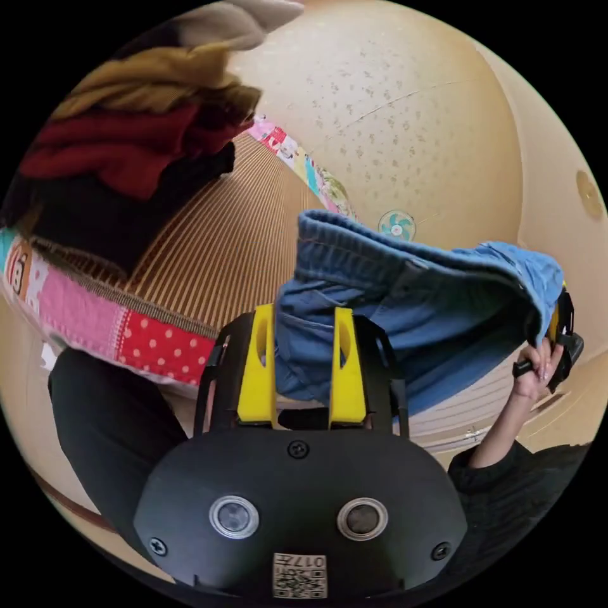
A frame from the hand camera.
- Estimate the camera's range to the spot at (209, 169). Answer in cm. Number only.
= 27.1
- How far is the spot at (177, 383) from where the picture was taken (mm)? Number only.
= 204
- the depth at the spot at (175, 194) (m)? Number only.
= 0.214
